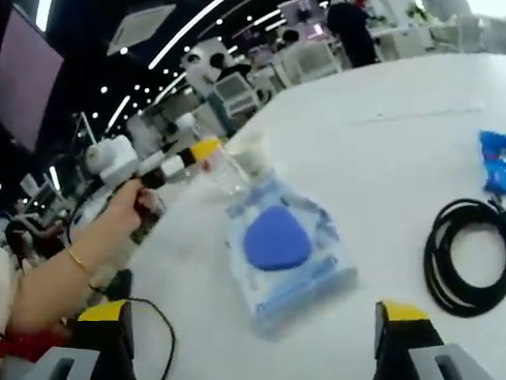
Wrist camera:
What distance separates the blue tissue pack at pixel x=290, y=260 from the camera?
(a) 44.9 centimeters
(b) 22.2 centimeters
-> b
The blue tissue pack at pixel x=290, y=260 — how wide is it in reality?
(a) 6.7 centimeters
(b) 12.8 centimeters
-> b
